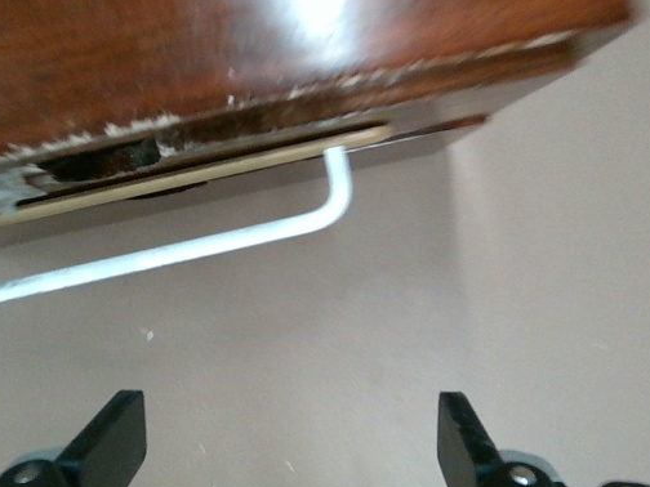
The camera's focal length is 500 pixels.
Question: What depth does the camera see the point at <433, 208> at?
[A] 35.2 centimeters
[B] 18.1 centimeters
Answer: A

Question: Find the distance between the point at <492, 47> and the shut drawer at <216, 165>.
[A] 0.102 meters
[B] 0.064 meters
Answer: A

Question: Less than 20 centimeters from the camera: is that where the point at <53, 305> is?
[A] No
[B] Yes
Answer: A

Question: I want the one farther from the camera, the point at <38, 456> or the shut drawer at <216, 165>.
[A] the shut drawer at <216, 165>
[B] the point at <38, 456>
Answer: B

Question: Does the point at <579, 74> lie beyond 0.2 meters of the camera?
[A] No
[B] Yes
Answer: B

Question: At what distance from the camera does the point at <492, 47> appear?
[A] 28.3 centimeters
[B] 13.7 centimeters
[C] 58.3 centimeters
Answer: B

